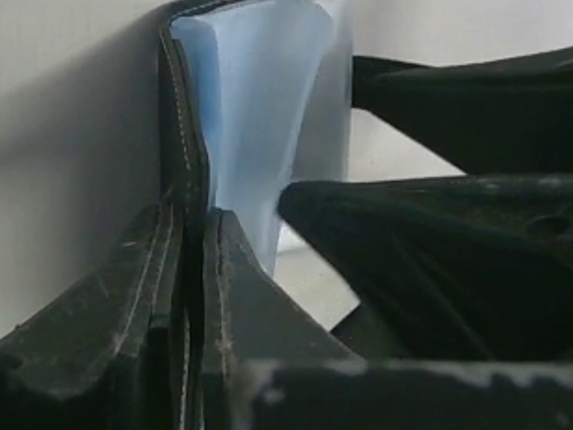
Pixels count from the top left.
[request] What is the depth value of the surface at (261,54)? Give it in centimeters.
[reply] 19.9 centimeters
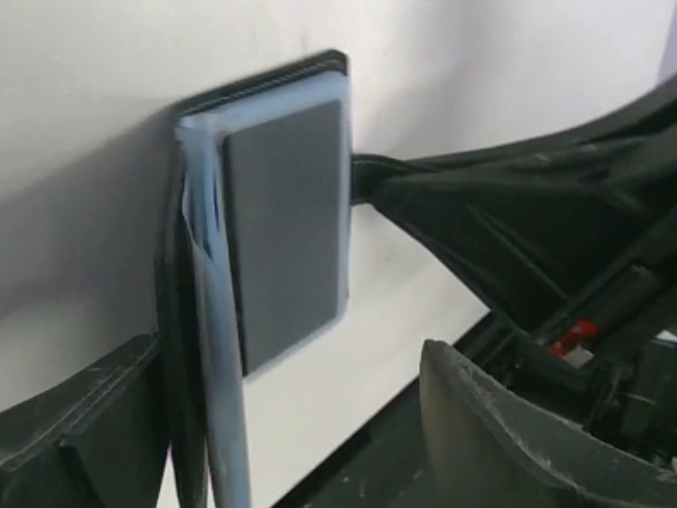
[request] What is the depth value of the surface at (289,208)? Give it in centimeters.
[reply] 21.2 centimeters
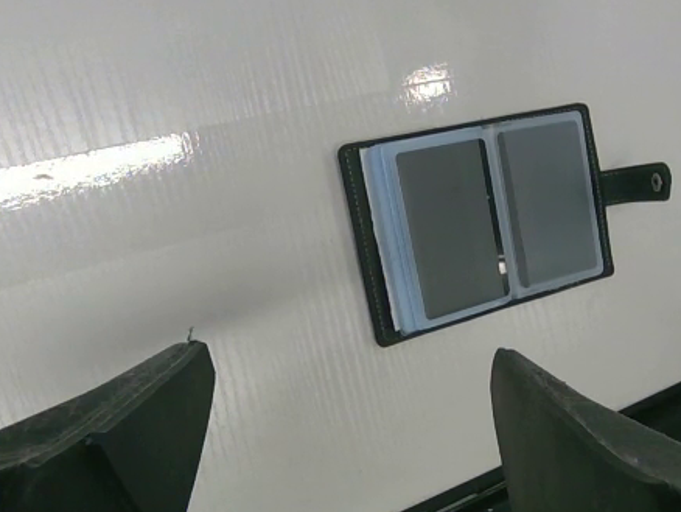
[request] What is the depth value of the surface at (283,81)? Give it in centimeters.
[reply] 29.5 centimeters
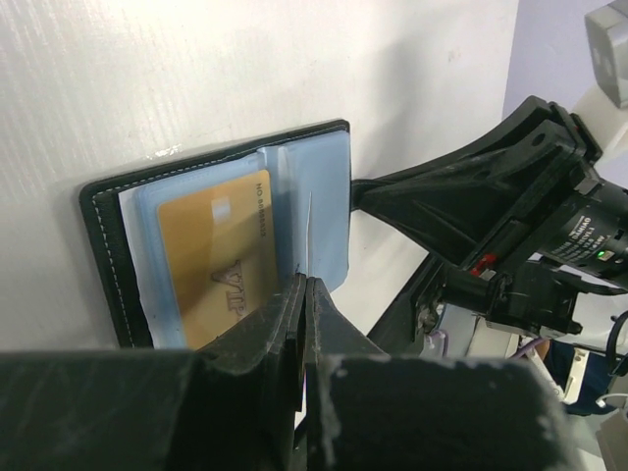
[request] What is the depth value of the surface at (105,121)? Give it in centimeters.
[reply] 11.9 centimeters
